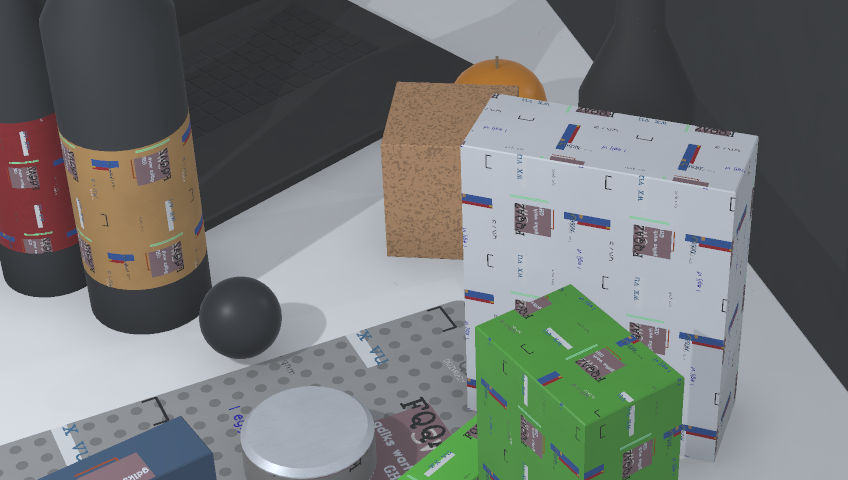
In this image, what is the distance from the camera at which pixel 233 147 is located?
1443 millimetres

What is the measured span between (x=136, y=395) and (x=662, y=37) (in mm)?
426

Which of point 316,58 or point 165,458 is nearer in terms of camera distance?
point 165,458

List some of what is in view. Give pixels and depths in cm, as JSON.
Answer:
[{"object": "ball", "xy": [240, 317], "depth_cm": 121.2}, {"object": "can", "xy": [309, 437], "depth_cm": 113.0}]

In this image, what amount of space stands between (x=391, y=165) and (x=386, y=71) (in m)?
0.26

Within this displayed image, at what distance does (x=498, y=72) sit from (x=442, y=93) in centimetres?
8.9

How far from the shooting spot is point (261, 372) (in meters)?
1.24

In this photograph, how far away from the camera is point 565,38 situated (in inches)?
62.49

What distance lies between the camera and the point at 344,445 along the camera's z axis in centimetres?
112.3

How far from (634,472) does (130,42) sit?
42.1 cm

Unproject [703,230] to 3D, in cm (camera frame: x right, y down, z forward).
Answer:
(16.2, -0.6, 104.6)

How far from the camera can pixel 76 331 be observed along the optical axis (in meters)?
1.28

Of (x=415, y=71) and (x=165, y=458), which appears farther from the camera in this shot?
(x=415, y=71)

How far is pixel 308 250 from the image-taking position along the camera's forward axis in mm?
1348

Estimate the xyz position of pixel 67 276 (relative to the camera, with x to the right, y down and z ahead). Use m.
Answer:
(-0.258, 0.026, 1.307)

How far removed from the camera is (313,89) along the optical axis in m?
1.51

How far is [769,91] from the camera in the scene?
1507 millimetres

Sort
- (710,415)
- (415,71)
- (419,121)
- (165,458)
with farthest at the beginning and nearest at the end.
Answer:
(415,71) → (419,121) → (710,415) → (165,458)
